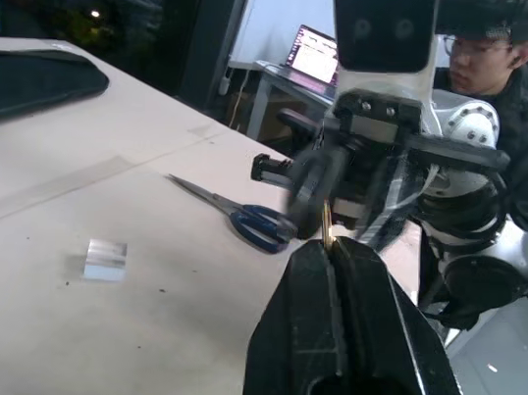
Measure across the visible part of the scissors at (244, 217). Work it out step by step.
Real size ≈ 15.4 cm
Opposite edges: (172, 182), (286, 238)
Size in the image = √((286 - 172)² + (238 - 182)²) = 127 px
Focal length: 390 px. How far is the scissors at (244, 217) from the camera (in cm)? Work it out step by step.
Distance from the camera = focal length · real size / size in the image = 390 · 15.4 / 127 = 47.3 cm
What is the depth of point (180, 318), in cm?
30.5
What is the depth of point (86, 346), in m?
0.256
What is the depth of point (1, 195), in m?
0.337
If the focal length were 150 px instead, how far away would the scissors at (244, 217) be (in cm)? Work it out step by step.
Distance from the camera = focal length · real size / size in the image = 150 · 15.4 / 127 = 18.2 cm
